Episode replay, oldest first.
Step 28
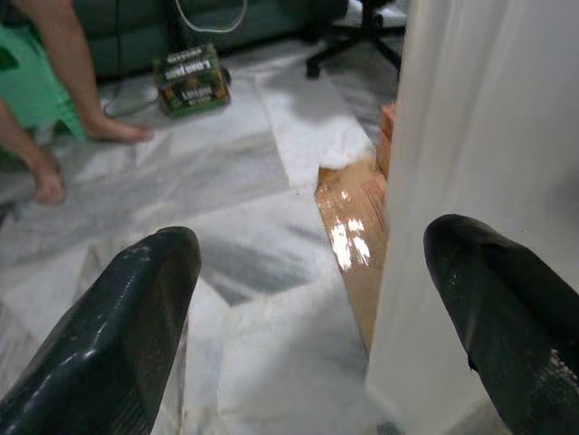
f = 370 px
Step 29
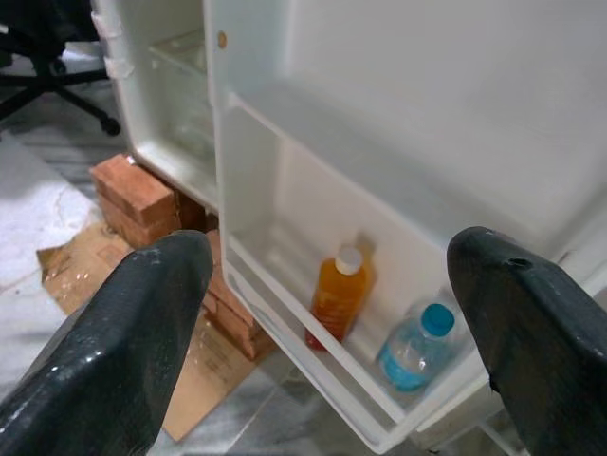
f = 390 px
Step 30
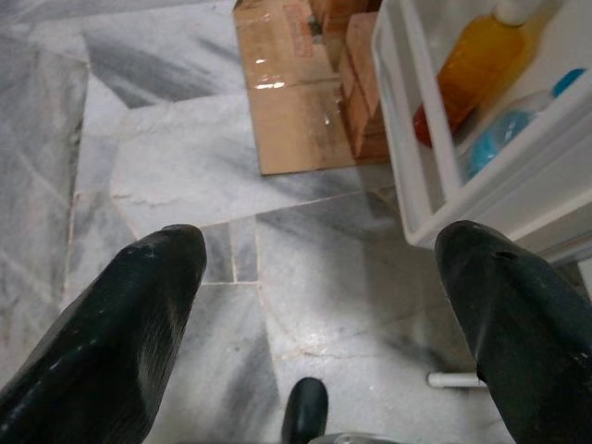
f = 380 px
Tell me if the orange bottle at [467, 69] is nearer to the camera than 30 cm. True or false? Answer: false
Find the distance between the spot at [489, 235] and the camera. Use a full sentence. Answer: From the lens, the spot at [489, 235] is about 8.4 cm away.
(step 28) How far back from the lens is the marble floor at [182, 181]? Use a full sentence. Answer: The marble floor at [182, 181] has a depth from the camera of 111.6 cm.
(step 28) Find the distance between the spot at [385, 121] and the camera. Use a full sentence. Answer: The photo places the spot at [385, 121] at a depth of 91.9 cm.
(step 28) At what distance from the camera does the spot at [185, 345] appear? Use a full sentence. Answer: The spot at [185, 345] has a depth from the camera of 80.4 cm.
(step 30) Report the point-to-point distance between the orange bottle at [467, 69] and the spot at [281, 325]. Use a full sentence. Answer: The 3D distance between the orange bottle at [467, 69] and the spot at [281, 325] comes to 50.1 cm.
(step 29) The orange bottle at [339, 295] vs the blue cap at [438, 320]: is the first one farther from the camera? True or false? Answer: true
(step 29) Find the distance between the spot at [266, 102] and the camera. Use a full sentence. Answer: The estimated depth of the spot at [266, 102] from the camera is 38.4 cm.
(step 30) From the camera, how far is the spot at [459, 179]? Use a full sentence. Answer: The spot at [459, 179] appears at a camera distance of 33.7 cm.
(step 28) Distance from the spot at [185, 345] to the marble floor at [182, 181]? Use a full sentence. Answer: The real-world distance between the marble floor at [182, 181] and the spot at [185, 345] is approximately 50.8 cm.
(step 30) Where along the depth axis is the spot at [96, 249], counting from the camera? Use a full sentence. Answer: The distance from the camera to the spot at [96, 249] comes out to 72.4 cm.
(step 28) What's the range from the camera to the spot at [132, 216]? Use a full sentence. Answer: The estimated depth of the spot at [132, 216] from the camera is 105.4 cm.
